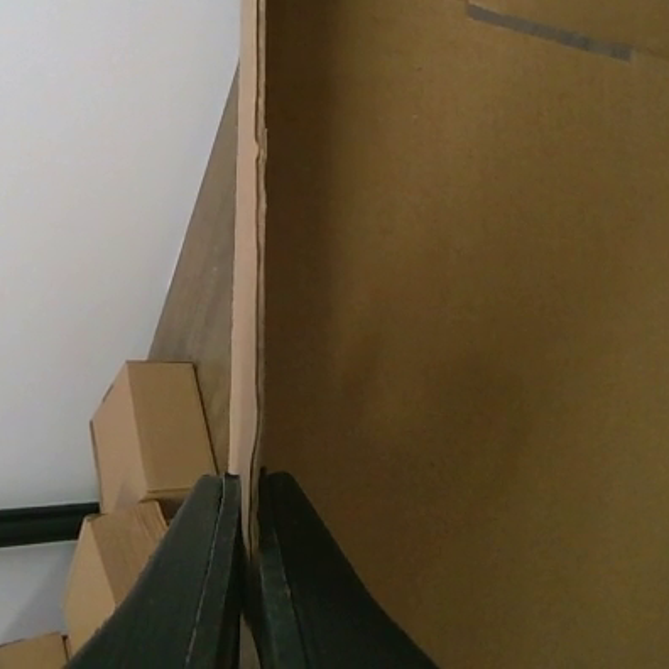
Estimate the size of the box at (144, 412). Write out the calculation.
Real size ~ 11.1 cm
Edges: (136, 362), (160, 499)
Size in pixels = sqrt((160 - 136)**2 + (499 - 362)**2) = 139 px
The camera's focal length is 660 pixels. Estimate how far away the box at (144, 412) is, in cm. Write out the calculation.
Distance = focal length * real size / size in pixels = 660 * 11.1 / 139 = 52.7 cm
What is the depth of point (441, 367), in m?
0.15
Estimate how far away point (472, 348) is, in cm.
15.6
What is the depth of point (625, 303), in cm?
18.2
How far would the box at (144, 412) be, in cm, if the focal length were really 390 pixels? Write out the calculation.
Distance = focal length * real size / size in pixels = 390 * 11.1 / 139 = 31.1 cm
